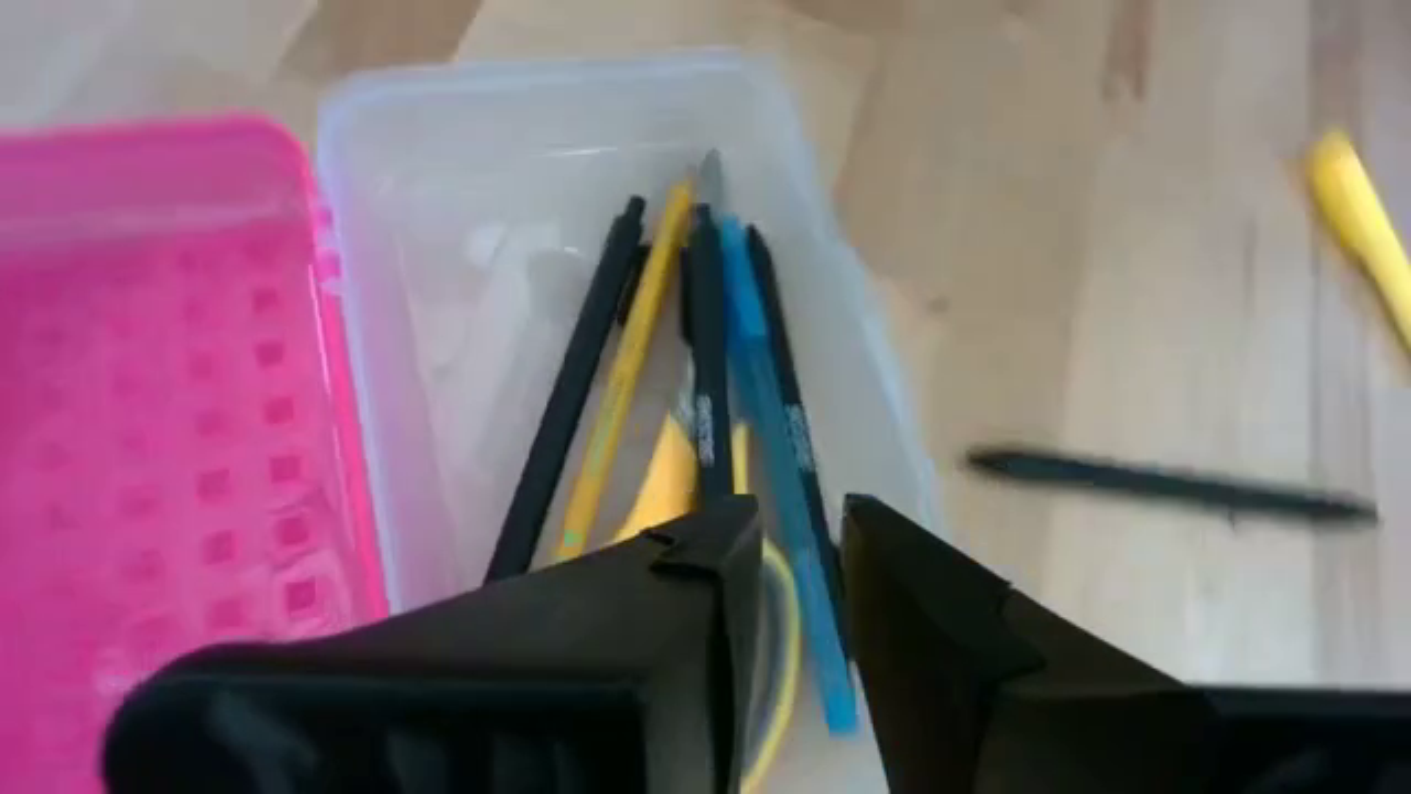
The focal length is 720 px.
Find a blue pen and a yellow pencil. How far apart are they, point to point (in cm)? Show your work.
Blue pen: pixel (746, 331), depth ~ 20.7 cm
Yellow pencil: pixel (605, 437), depth ~ 19.5 cm
Gap across the image ~ 4.9 cm
Depth gap = 20.7 - 19.5 = 1.2 cm
Distance = sqrt(gap across the image**2 + depth gap**2) = sqrt(4.9**2 + 1.2**2) = 5.0 cm
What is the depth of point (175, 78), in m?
0.222
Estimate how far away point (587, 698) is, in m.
0.035
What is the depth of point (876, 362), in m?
0.189
